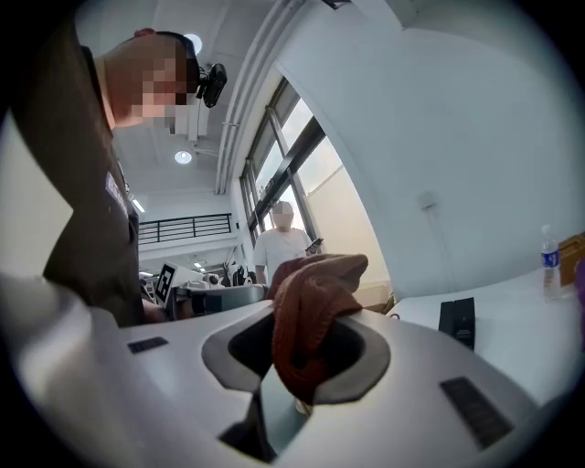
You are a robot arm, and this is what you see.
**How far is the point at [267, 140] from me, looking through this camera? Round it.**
~264 cm.

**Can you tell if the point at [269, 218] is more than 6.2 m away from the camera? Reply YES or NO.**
NO.

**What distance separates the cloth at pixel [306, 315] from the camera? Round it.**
~8 cm.

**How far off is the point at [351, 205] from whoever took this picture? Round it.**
~129 cm.

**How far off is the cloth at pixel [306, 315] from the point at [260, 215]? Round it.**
~292 cm.

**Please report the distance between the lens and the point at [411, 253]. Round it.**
~64 cm.

